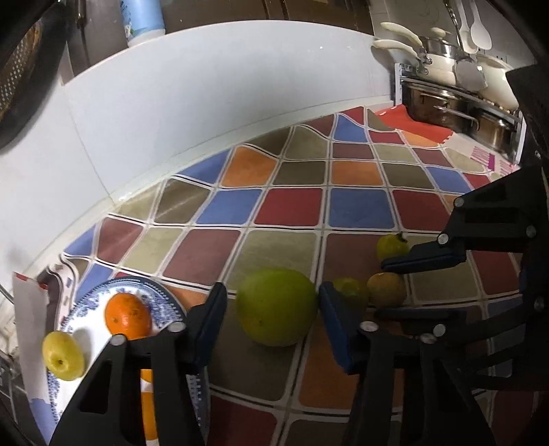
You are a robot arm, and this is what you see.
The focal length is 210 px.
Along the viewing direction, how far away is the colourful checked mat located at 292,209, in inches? 8.8 inches
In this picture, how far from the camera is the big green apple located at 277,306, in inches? 4.0 inches
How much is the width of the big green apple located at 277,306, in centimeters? 4.5 centimeters
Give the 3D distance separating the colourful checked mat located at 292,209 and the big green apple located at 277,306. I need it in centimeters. 13.6 centimeters
